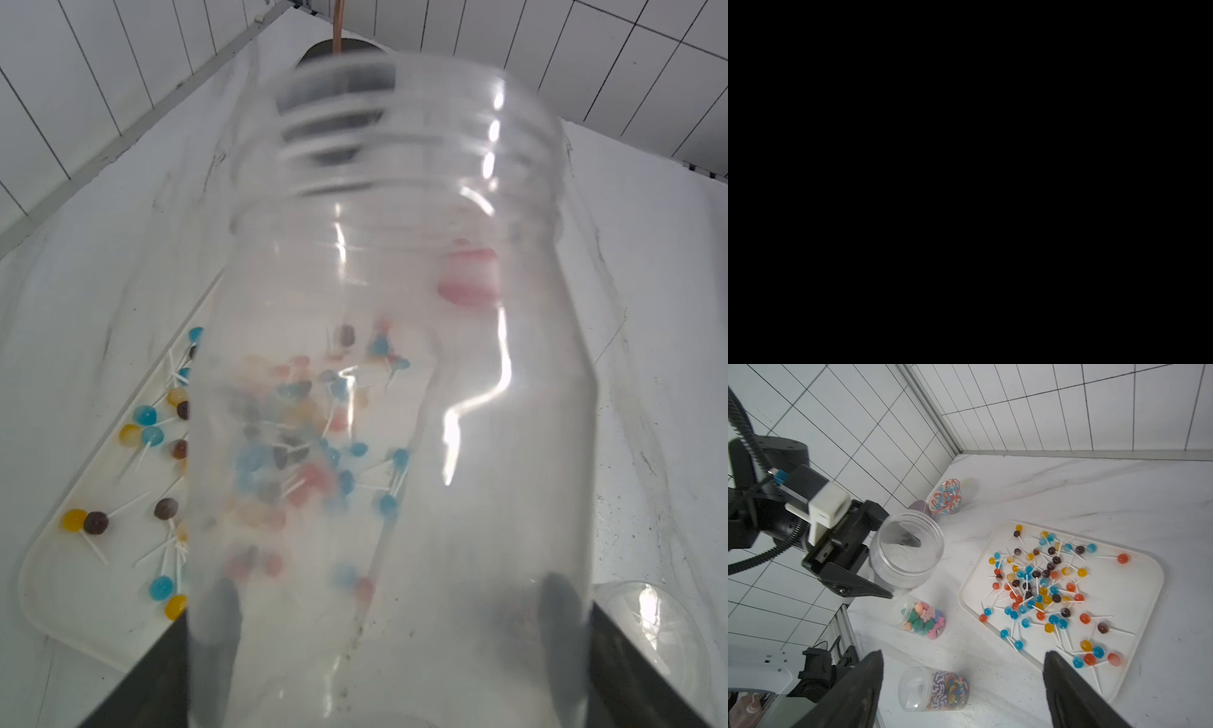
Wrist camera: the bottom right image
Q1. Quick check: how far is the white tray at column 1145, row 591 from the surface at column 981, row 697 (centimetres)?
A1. The segment joining the white tray at column 1145, row 591 and the surface at column 981, row 697 has a length of 29.9 cm.

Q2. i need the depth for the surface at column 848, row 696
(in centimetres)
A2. Along the camera's viewing axis, the surface at column 848, row 696 is 6.5 cm out.

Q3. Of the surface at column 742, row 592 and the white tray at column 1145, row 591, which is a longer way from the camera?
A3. Of the surface at column 742, row 592 and the white tray at column 1145, row 591, the one sitting further away is the surface at column 742, row 592.

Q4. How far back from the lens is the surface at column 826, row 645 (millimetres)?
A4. The estimated depth of the surface at column 826, row 645 from the camera is 666 mm.

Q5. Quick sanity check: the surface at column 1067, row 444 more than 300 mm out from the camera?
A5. Yes

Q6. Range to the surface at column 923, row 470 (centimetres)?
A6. The surface at column 923, row 470 has a depth from the camera of 79.6 cm.

